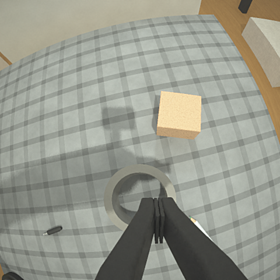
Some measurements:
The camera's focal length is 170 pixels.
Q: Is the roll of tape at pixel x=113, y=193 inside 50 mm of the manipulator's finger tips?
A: no
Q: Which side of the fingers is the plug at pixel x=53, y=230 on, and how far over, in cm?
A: 17.3 cm left or so.
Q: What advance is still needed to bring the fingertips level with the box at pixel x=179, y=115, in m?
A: About 0.129 m along the axis.
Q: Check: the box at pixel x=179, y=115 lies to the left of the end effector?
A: no
